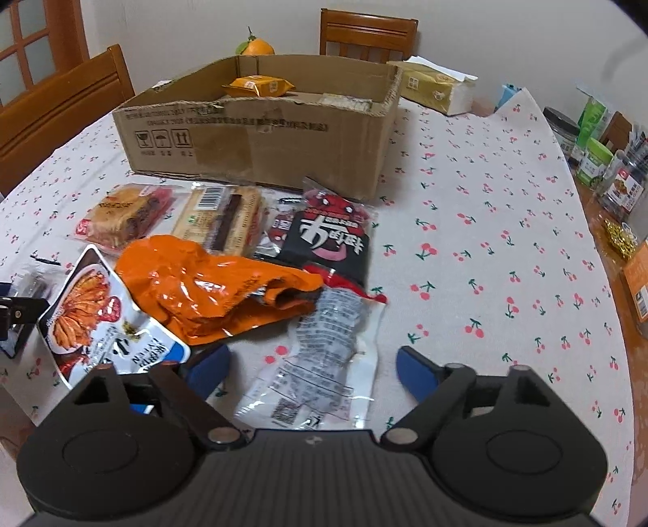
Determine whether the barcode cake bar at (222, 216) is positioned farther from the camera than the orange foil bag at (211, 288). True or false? true
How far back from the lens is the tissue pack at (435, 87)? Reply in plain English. Around 36.2 cm.
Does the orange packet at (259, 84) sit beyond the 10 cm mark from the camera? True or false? true
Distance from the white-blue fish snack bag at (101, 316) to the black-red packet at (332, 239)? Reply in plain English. Close to 15.0 cm.
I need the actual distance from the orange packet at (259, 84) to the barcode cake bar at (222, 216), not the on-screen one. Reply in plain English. Estimated: 24.1 cm.
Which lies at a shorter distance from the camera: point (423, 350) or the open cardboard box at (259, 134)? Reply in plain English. I'd say point (423, 350).
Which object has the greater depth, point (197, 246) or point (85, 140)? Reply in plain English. That would be point (85, 140).
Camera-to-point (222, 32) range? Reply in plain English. Depth: 102.5 cm.
